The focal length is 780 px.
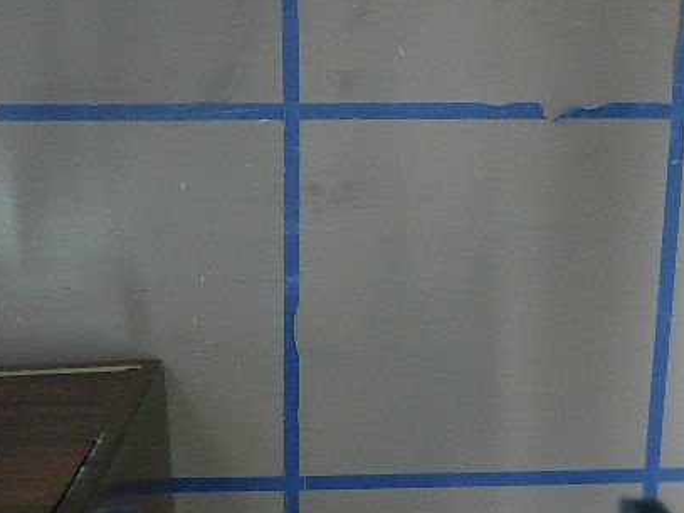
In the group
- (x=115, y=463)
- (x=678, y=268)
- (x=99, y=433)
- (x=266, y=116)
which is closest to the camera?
(x=115, y=463)

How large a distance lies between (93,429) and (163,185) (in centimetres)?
15.5

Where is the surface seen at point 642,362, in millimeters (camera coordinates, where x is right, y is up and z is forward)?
(194, -68, 512)

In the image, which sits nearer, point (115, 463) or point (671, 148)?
point (115, 463)

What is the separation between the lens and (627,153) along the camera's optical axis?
487 mm

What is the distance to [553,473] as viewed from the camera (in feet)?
1.711

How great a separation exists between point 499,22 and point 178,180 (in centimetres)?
21.5

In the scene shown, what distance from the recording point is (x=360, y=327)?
494mm

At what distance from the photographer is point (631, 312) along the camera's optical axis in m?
0.505

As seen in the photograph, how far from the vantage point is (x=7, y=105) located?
455 millimetres

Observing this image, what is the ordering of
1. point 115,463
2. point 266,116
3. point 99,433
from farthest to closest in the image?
point 266,116 → point 99,433 → point 115,463

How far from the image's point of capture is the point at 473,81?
0.472 m

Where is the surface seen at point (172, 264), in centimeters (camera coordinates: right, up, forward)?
(-10.5, -0.5, 47.9)

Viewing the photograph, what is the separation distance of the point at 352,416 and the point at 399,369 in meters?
0.043

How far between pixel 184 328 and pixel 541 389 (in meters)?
0.232

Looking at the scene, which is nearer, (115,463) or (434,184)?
(115,463)

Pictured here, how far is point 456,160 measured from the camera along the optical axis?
0.480 m

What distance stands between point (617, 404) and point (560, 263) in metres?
0.103

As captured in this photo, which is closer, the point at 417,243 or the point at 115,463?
the point at 115,463

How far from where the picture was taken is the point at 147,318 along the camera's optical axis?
1.586 ft

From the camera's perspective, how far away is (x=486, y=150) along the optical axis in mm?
480

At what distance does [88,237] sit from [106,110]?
78mm

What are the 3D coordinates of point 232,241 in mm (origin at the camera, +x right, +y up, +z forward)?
(-67, 9, 479)
